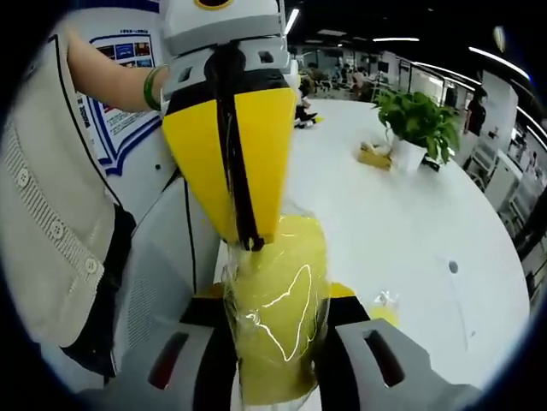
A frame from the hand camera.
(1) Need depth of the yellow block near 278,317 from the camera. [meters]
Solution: About 0.067 meters from the camera.
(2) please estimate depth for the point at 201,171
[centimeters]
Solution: 5.0 centimeters.
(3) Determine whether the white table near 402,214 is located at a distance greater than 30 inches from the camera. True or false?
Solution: false
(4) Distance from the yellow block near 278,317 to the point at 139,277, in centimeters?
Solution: The distance is about 30.0 centimeters.
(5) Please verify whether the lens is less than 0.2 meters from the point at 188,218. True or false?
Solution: false
